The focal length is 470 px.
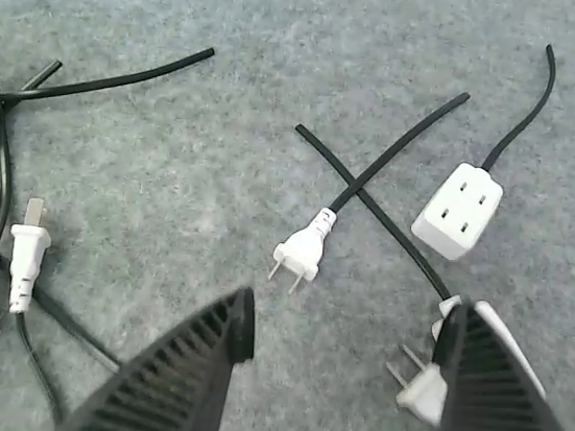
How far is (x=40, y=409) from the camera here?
0.206 m

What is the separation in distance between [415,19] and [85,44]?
216mm

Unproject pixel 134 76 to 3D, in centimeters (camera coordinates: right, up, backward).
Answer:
(-8.7, 7.8, -26.9)

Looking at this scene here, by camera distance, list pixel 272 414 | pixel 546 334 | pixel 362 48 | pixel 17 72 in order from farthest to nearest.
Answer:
pixel 362 48 → pixel 17 72 → pixel 546 334 → pixel 272 414

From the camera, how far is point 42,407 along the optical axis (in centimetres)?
20.7

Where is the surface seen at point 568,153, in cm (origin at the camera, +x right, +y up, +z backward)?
(17.3, 3.8, -29.0)

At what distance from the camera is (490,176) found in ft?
0.911

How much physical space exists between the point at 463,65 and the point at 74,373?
0.951ft

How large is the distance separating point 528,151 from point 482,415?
0.244m

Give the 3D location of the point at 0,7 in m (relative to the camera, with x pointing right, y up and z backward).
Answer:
(-0.179, 0.130, -0.297)

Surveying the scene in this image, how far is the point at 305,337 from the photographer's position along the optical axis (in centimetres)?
22.9

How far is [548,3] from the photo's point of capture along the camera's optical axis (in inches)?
13.62

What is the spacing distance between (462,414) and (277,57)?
257 mm

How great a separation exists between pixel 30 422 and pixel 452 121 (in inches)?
10.78

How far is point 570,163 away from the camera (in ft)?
0.942

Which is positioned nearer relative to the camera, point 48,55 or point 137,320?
point 137,320

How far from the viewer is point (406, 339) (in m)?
0.233

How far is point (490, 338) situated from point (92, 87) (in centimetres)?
23.7

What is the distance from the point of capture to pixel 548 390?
0.230m

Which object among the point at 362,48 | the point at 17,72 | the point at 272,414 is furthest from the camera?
the point at 362,48

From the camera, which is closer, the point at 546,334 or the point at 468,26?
the point at 546,334

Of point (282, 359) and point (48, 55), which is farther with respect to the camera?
point (48, 55)

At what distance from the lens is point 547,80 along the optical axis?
0.314m
